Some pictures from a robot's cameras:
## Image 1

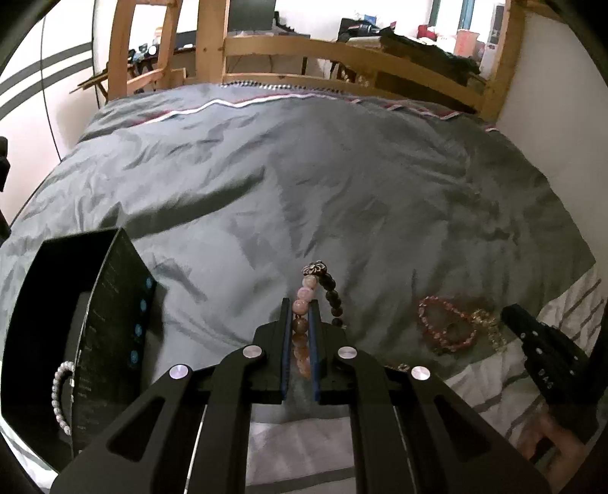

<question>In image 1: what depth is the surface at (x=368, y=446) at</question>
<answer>3.9 cm</answer>
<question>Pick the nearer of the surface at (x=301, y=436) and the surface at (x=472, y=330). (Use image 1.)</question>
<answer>the surface at (x=301, y=436)</answer>
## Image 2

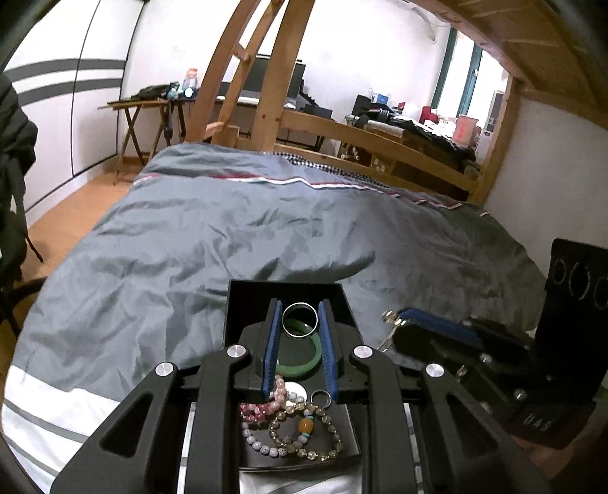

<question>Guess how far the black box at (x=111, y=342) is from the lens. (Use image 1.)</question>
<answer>10.0 cm</answer>
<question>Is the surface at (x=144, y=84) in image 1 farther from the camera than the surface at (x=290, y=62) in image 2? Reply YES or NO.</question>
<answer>NO</answer>
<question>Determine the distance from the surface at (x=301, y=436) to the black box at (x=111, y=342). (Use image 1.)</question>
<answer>13.6 cm</answer>
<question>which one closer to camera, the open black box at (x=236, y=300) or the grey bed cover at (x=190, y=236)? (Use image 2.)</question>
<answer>the open black box</answer>
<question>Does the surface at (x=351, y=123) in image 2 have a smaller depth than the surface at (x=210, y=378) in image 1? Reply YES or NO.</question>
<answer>NO</answer>
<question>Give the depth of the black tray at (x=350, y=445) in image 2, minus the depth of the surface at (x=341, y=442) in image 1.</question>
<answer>3.4 cm</answer>
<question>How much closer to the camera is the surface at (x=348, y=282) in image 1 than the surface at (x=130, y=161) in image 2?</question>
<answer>158.0 cm</answer>
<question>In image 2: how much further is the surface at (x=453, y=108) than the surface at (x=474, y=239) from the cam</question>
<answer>67.8 cm</answer>
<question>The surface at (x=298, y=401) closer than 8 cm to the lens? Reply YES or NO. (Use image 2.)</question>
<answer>NO</answer>
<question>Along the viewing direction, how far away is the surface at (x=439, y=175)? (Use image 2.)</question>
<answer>90.2 cm</answer>
